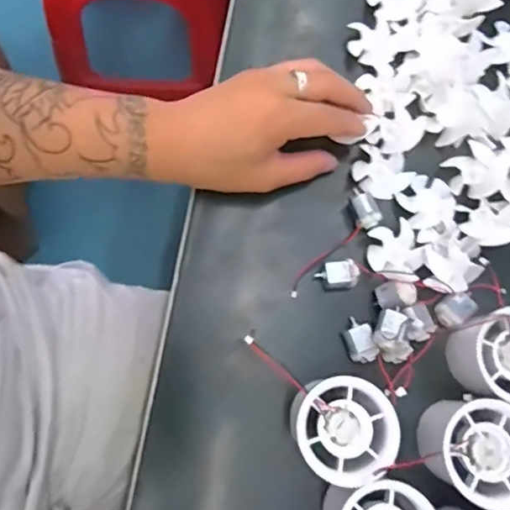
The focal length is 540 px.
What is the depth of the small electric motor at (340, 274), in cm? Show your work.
Edge pixels: (314, 274), (360, 274)
True span ≈ 3.2 cm
Span in the image = 360 − 314 = 46 px
Distance from the camera = focal length × true span / span in the image = 540 × 3.2 / 46 = 37.6 cm
